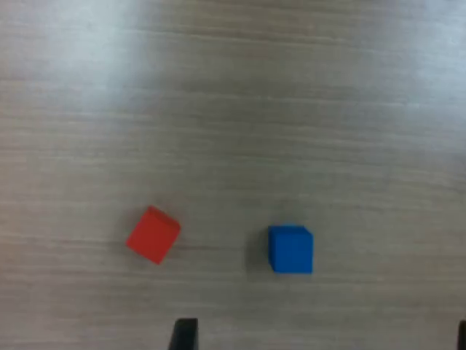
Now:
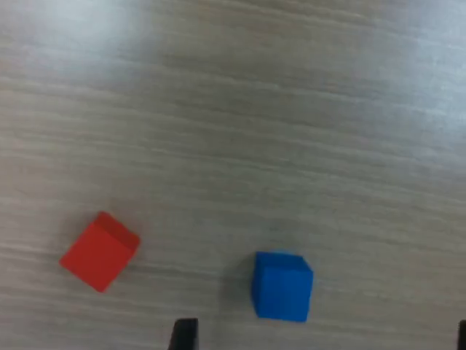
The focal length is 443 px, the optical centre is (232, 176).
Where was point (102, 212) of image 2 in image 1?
[150, 206]
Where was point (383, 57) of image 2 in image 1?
[350, 68]
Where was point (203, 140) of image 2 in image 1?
[220, 144]
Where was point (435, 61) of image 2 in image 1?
[391, 67]
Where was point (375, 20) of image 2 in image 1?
[341, 40]
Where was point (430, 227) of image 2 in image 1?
[401, 193]
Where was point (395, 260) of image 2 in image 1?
[376, 222]
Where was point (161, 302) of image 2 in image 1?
[200, 271]
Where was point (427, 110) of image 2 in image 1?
[388, 104]
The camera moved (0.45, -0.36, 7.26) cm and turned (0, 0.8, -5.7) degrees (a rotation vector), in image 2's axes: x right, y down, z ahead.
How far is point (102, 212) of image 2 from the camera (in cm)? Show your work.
Match in image 1: (150, 206)
Lens distortion: small
Corrected for the turn = (150, 206) rotated by (0, -0.8, 5.7) degrees = (141, 197)
Parallax in x = 141 − 102 = 39 px
Pixels from centre = 141 − 232 = -91 px
Depth = (focal length × move right − pixels from centre × move ahead) ÷ parallax = (443 × 0.45 − (-91) × 7.26) ÷ 39 = (199.35 − (-660.66)) ÷ 39 = 860.01 ÷ 39 = 22.1 cm
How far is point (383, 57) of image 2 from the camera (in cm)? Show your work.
Match in image 1: (350, 68)
Lens distortion: small
Corrected for the turn = (350, 68) rotated by (0, -0.8, 5.7) degrees = (353, 80)
Parallax in x = 353 − 383 = -30 px
Pixels from centre = 353 − 232 = 121 px
Depth = (focal length × move right − pixels from centre × move ahead) ÷ parallax = (443 × 0.45 − 121 × 7.26) ÷ (-30) = (199.35 − 878.46) ÷ (-30) = -679.11 ÷ (-30) = 22.6 cm
